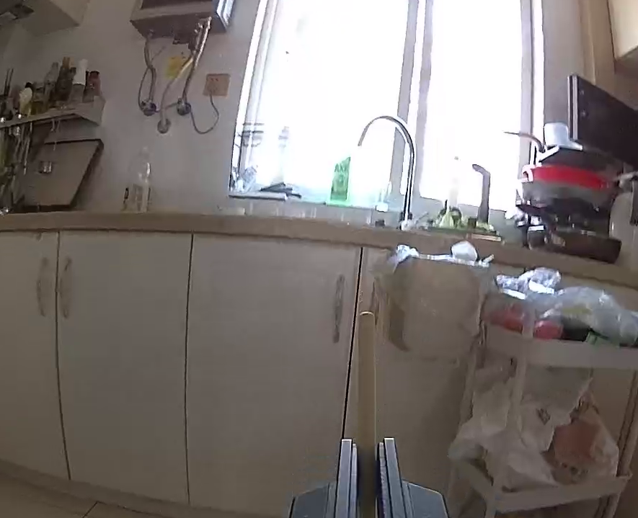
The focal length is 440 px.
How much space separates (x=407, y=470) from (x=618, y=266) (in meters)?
0.78

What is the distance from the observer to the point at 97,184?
1.50 m

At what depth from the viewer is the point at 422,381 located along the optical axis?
0.92 m

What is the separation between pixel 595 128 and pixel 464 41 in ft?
2.21

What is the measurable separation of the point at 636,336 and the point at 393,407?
540mm

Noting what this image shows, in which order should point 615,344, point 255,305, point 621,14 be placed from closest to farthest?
point 615,344, point 255,305, point 621,14

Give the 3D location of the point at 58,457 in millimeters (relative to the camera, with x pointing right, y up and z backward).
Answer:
(-742, -504, -985)

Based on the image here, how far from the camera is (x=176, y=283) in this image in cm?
96.7

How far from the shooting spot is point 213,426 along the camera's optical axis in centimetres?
96.4

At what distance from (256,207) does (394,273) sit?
31.40 inches

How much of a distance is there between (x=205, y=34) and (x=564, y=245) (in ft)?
4.45

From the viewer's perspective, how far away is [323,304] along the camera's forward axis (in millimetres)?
953

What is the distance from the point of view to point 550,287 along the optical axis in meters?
0.71

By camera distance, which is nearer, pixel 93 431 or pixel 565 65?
pixel 93 431

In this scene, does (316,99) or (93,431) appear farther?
(316,99)

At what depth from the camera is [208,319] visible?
96.4 cm

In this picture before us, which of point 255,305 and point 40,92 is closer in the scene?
point 255,305

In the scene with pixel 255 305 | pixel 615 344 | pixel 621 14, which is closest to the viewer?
pixel 615 344

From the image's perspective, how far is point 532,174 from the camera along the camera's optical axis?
121.7 centimetres

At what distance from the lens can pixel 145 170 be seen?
1.45 meters

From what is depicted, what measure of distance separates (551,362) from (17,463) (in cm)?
140.4

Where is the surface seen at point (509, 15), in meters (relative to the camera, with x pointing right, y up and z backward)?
(0.776, 1.105, -1.600)

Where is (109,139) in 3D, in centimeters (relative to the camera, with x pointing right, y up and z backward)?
(-79.6, 48.2, -152.1)
